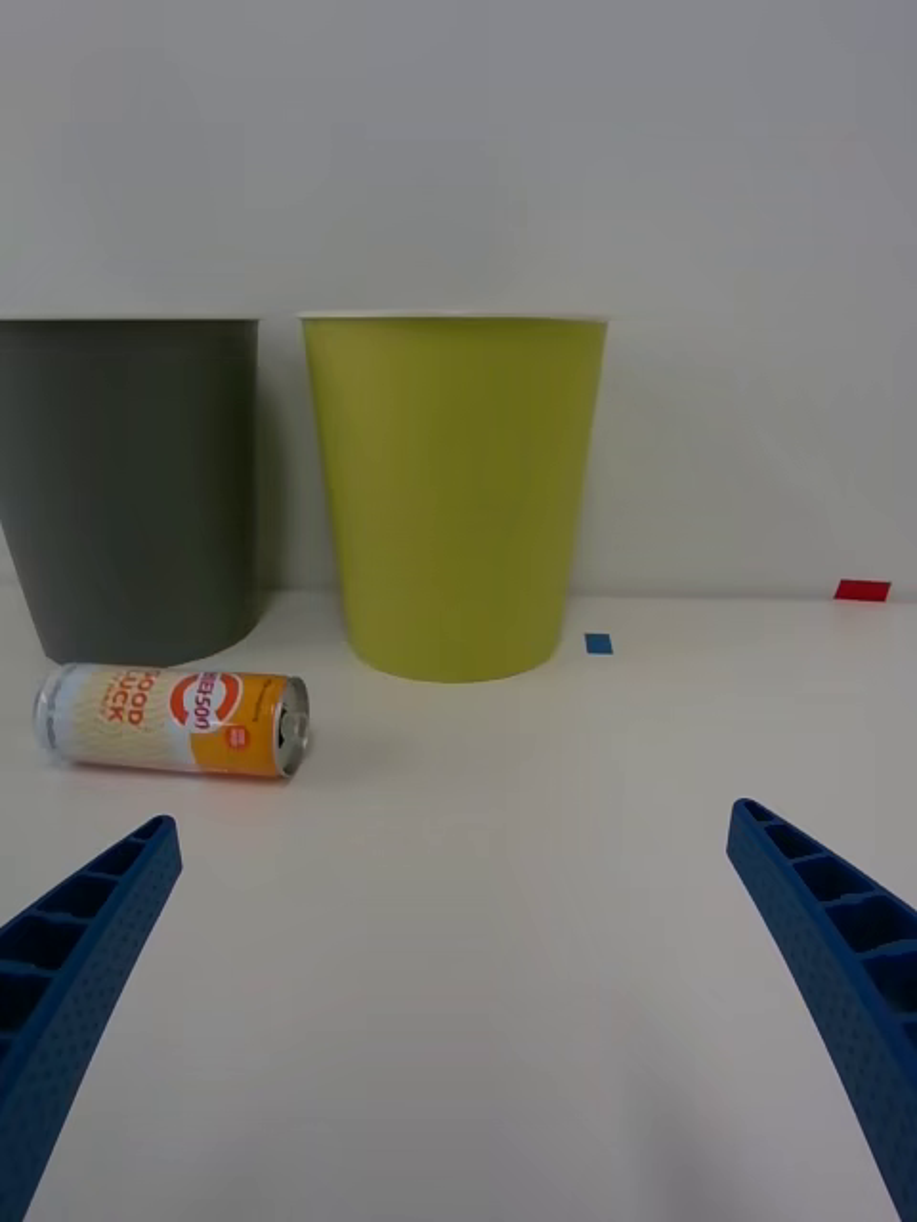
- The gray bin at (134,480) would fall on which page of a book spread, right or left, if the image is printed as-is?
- left
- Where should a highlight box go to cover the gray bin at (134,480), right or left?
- left
